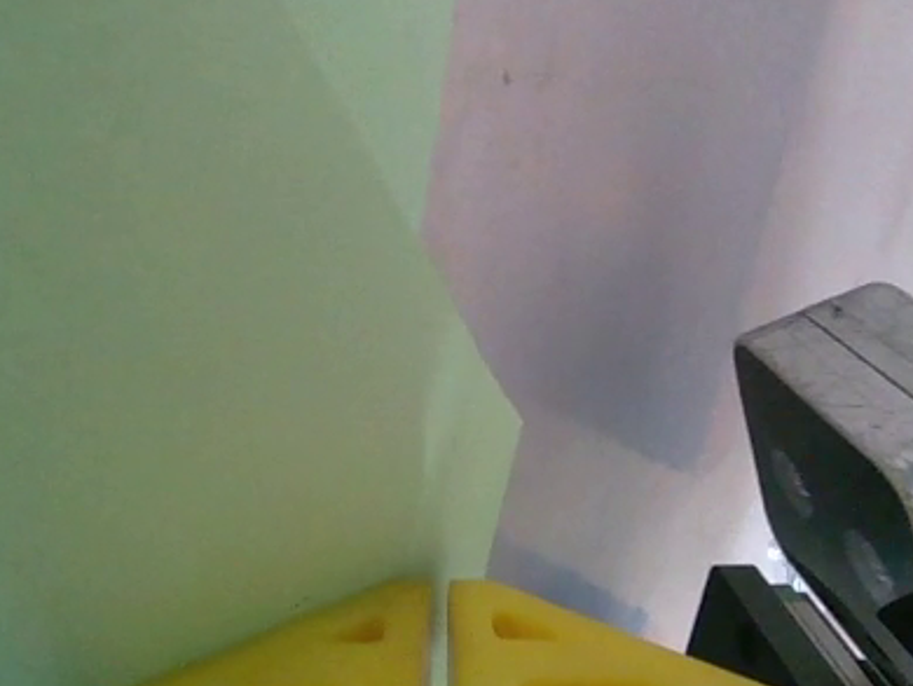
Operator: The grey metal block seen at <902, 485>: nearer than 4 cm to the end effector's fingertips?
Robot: no
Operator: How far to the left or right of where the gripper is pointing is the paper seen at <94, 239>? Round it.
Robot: left: 3 cm
